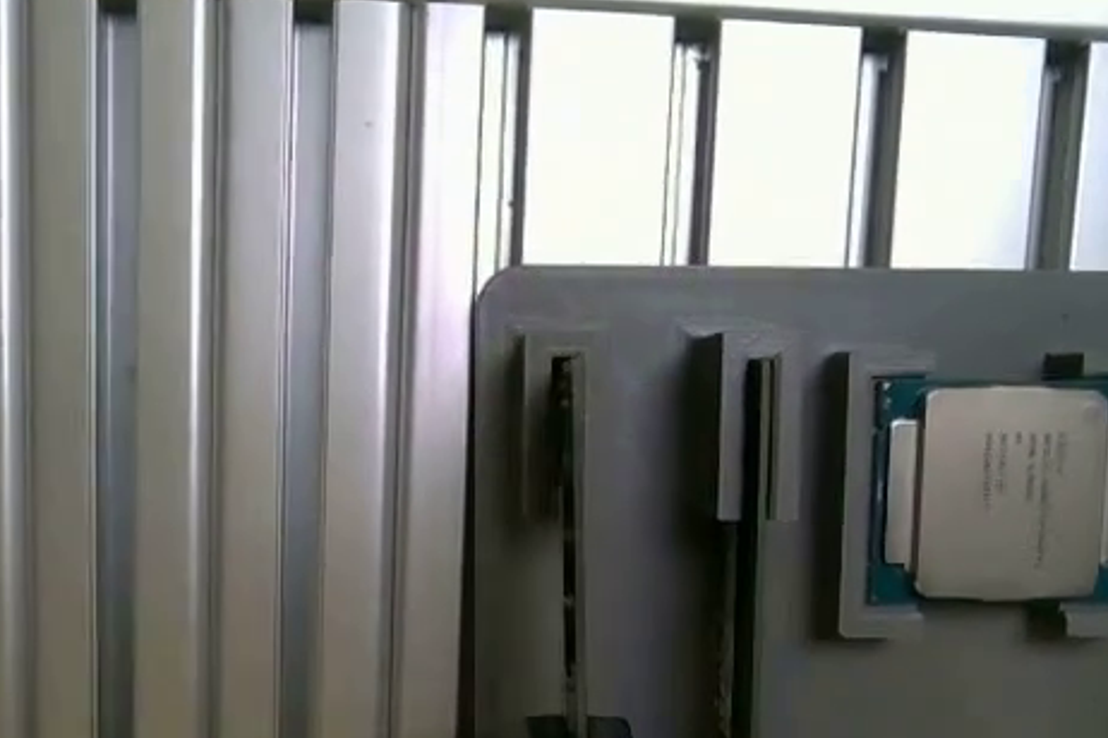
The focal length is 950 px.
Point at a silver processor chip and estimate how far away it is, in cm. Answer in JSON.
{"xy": [1013, 456], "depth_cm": 18.5}
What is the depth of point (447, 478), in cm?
20.3
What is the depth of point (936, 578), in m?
0.187
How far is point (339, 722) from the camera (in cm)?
20.8
